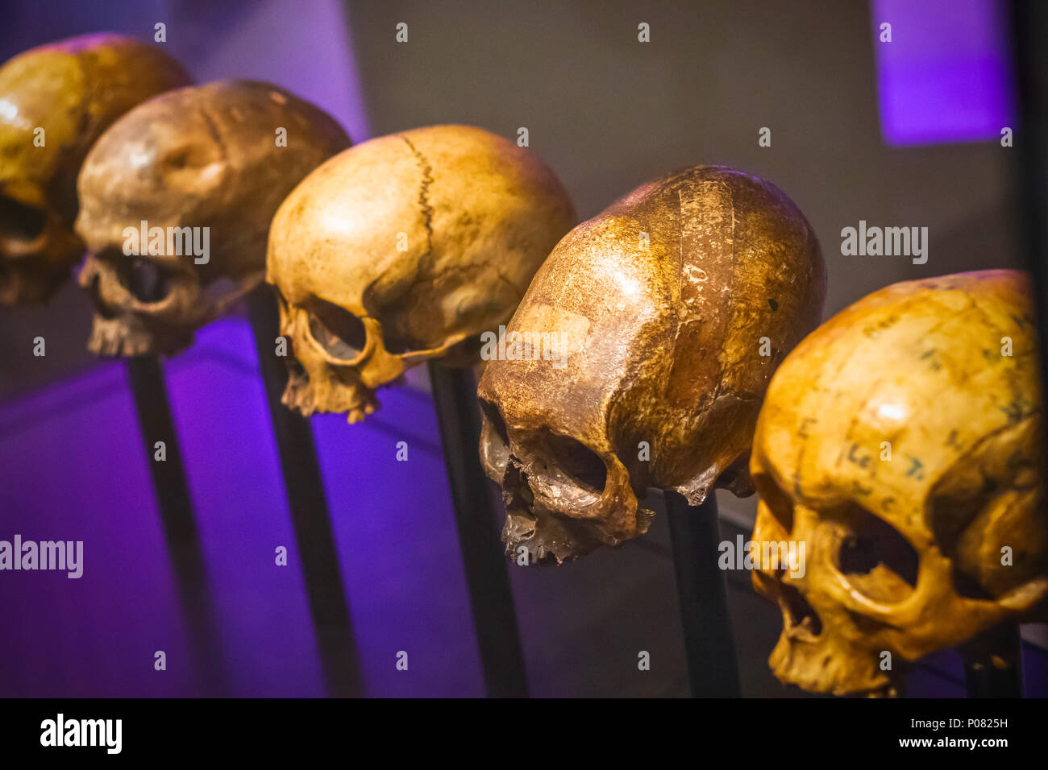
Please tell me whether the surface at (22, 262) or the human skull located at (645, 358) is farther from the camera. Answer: The surface at (22, 262).
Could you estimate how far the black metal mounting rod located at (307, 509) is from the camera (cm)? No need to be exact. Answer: 104 cm.
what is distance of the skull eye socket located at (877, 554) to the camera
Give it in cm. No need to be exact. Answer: 66 cm.
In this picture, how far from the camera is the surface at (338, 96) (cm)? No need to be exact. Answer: 111 cm.
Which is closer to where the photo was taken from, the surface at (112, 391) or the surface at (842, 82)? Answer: The surface at (842, 82).
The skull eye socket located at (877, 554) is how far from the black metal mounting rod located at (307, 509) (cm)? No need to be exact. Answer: 47 cm.
